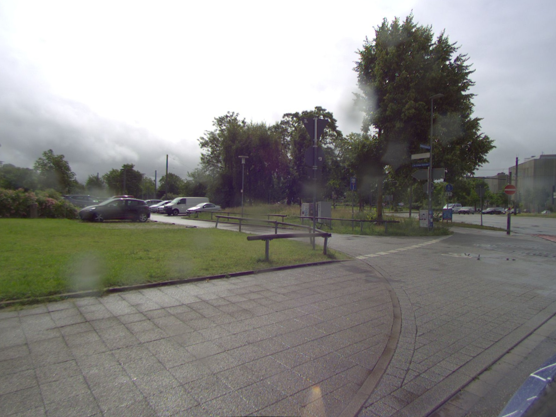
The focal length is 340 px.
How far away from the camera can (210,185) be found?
46.9m

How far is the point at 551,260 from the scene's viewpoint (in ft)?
32.3

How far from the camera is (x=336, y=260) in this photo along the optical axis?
8.34 m

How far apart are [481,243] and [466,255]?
428 centimetres

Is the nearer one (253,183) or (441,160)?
(441,160)

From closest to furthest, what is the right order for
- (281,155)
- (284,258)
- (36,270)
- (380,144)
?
1. (36,270)
2. (284,258)
3. (380,144)
4. (281,155)

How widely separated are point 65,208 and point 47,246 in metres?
14.6

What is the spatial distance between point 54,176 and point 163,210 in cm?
1100

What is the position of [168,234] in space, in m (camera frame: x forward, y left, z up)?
(12.67, 4.08, -0.93)

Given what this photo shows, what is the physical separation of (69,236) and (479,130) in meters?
31.3

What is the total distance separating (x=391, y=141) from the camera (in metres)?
19.5

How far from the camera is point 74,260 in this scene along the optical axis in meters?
6.34

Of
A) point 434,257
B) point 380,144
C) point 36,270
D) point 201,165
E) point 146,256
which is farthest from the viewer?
point 201,165

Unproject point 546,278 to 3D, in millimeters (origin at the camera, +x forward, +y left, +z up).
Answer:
(7413, -5570, -1391)

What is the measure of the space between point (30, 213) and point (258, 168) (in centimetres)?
2382

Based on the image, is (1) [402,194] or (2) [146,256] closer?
(2) [146,256]

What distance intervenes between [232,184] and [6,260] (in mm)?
37585

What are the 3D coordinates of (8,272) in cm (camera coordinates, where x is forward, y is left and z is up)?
(530, 426, -97)

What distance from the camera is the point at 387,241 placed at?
522 inches

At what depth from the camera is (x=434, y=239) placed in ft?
48.0

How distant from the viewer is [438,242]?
1351 cm

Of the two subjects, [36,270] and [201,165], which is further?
[201,165]

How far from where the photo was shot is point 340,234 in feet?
55.5
